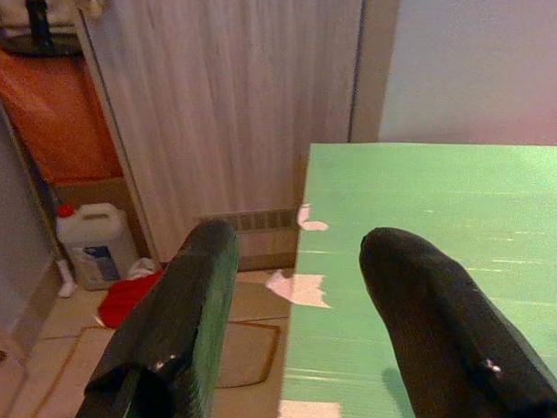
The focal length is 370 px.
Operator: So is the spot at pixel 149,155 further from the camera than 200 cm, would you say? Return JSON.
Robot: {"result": false}
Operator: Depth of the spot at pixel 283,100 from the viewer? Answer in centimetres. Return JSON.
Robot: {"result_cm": 79.0}
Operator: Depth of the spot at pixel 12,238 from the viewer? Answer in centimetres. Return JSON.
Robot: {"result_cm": 86.0}
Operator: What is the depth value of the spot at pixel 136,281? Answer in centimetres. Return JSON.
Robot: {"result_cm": 99.9}
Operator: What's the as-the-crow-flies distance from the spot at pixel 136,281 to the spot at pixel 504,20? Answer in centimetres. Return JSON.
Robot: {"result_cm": 97.6}
